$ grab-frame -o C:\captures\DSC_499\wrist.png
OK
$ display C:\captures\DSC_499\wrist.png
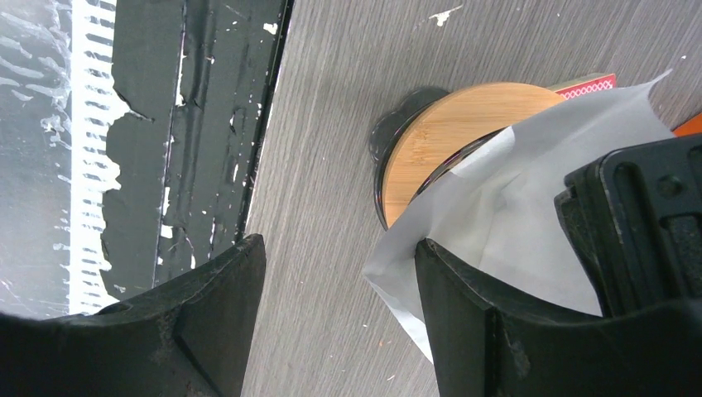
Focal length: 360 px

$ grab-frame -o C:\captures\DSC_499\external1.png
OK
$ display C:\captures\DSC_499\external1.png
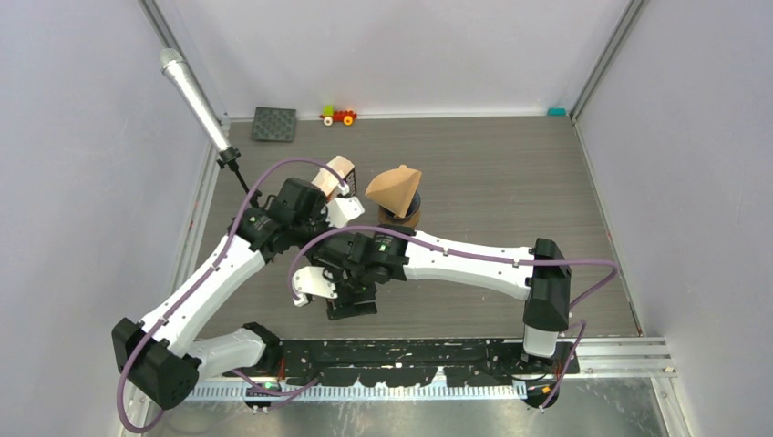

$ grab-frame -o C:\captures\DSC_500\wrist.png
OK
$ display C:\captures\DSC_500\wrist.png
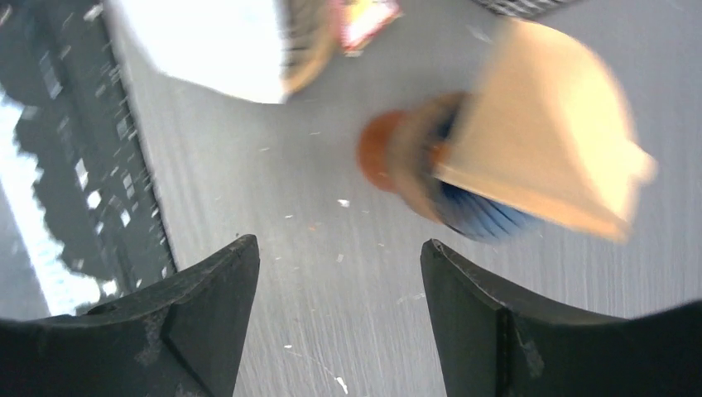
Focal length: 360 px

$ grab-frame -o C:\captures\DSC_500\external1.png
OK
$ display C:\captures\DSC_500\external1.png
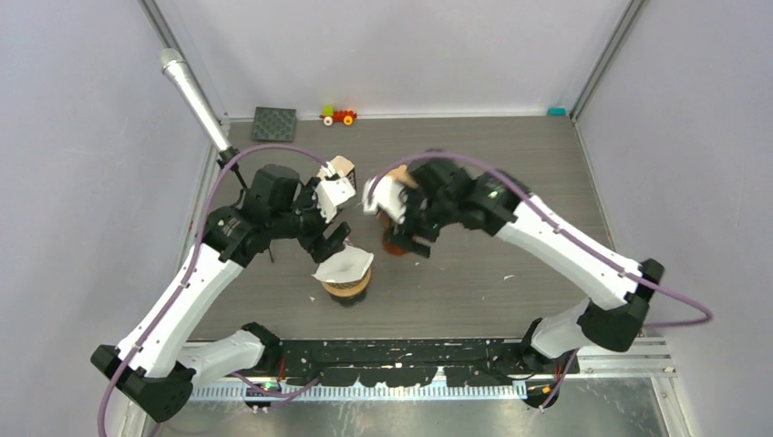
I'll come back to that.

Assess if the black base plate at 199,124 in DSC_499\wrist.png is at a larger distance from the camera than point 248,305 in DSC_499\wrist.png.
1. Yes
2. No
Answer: 1. Yes
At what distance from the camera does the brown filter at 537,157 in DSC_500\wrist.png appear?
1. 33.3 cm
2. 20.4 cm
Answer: 2. 20.4 cm
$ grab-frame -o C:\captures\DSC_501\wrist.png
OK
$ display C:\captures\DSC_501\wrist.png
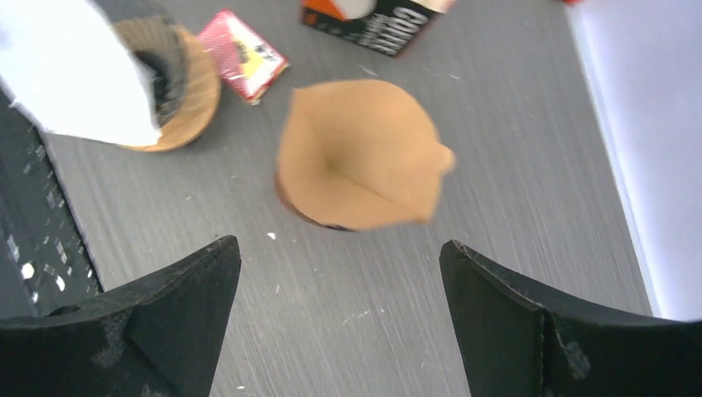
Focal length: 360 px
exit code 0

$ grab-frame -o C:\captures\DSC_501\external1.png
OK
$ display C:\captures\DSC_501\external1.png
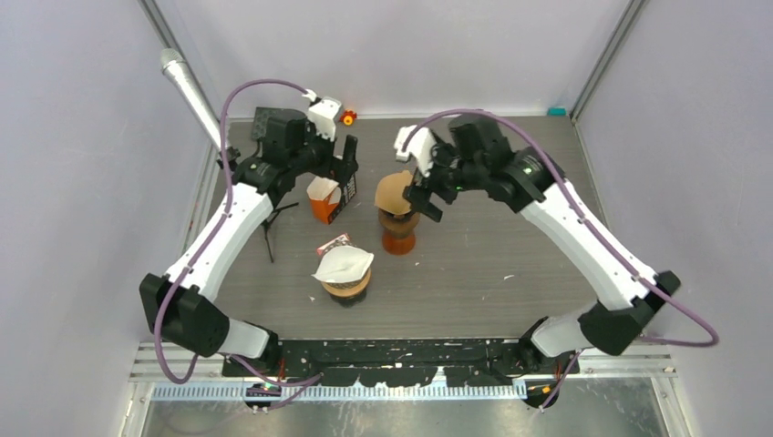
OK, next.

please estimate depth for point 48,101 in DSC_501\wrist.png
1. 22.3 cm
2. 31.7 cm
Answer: 1. 22.3 cm
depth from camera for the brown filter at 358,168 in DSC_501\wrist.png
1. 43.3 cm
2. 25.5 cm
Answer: 2. 25.5 cm
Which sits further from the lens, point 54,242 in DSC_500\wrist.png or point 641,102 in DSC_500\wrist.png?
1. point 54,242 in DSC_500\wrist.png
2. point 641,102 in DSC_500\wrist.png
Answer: 2. point 641,102 in DSC_500\wrist.png
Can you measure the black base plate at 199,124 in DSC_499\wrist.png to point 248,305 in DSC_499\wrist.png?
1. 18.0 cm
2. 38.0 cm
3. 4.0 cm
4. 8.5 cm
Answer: 1. 18.0 cm
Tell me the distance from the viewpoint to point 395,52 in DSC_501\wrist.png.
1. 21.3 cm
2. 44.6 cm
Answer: 2. 44.6 cm
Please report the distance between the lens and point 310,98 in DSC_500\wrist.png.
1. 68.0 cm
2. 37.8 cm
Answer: 2. 37.8 cm
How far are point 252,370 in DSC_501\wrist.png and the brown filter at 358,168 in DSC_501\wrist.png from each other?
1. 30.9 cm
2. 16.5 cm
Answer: 1. 30.9 cm
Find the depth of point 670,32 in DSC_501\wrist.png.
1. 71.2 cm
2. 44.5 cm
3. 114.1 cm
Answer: 2. 44.5 cm
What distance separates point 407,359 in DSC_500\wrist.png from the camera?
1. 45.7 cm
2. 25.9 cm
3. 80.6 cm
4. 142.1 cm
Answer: 1. 45.7 cm
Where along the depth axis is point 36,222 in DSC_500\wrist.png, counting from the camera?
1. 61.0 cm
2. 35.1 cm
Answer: 2. 35.1 cm
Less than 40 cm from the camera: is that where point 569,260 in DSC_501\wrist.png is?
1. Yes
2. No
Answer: 2. No
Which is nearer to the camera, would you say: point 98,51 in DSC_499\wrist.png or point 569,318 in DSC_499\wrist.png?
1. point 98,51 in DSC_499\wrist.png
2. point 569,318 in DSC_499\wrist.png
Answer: 2. point 569,318 in DSC_499\wrist.png
